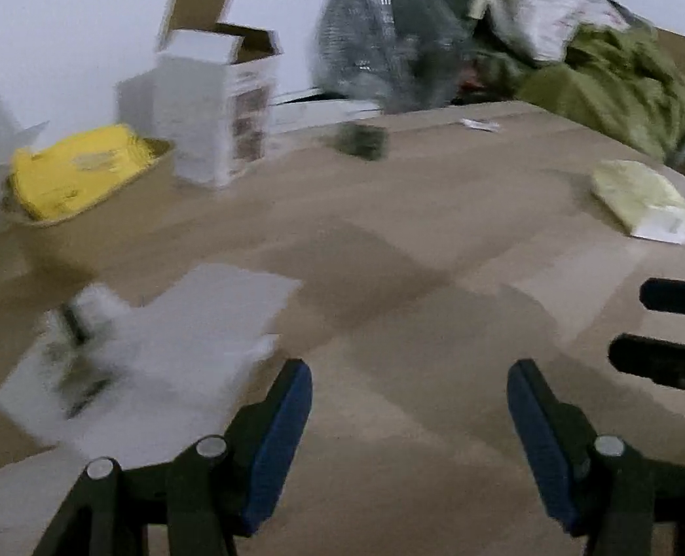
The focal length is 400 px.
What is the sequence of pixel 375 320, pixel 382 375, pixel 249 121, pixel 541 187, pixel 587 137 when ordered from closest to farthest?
pixel 382 375 → pixel 375 320 → pixel 249 121 → pixel 541 187 → pixel 587 137

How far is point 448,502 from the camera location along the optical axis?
0.532 feet

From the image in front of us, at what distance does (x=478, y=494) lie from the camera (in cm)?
16.4

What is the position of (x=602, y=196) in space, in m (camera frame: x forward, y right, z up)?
(0.408, 0.313, 0.099)

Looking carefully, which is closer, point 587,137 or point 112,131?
point 112,131

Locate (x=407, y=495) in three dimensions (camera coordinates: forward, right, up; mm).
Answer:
(166, 27, -102)

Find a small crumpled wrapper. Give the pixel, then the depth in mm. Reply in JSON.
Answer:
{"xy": [79, 341], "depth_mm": 178}

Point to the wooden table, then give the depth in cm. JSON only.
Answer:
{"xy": [413, 236], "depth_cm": 33.7}

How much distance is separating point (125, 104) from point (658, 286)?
681 mm

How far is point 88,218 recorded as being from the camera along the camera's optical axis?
0.808 ft

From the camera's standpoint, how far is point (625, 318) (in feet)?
0.851

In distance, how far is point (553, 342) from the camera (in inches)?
9.58

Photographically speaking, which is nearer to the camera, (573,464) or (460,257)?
(573,464)

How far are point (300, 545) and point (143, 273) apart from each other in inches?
8.63

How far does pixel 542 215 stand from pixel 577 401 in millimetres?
237

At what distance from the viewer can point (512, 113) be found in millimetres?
690

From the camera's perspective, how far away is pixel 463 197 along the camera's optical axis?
399 millimetres

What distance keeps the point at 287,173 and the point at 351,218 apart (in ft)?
0.355

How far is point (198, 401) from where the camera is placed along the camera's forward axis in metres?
0.173
